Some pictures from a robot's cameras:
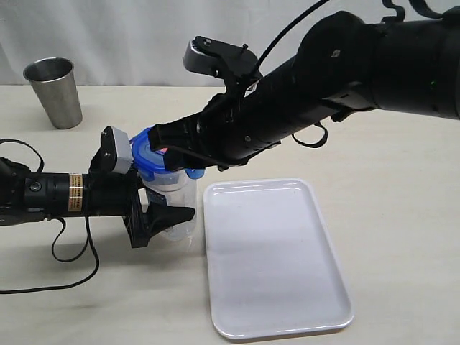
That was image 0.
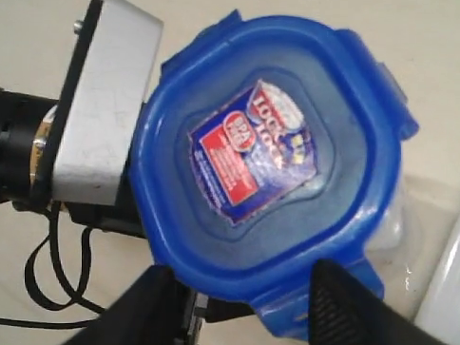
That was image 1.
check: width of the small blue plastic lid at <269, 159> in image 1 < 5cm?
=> no
